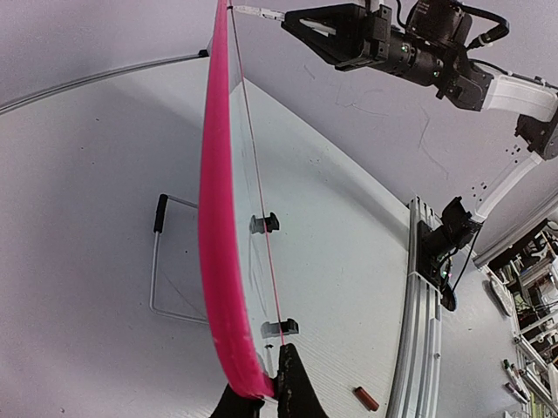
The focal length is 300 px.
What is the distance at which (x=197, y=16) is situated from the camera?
25.71 inches

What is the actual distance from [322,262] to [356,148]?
0.443 m

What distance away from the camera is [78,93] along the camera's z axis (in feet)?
1.375

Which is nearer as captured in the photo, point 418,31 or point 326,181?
point 418,31

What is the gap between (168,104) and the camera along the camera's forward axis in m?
0.524

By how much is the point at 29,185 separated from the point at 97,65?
0.330 m

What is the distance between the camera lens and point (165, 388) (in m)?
0.231

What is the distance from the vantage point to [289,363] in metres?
0.078

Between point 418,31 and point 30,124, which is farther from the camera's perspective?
point 30,124

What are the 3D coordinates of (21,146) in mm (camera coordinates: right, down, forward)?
(-342, -78, 300)

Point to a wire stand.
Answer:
(161,261)

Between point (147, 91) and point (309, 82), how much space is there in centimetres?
42.7

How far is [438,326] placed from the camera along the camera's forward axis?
0.469 m

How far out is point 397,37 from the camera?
0.280 meters

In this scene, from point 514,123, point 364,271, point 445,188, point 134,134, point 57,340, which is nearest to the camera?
point 57,340

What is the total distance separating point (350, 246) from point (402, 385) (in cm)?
25.8

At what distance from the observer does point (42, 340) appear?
0.641 feet

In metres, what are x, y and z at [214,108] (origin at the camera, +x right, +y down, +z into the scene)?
(-0.013, -0.021, 0.063)
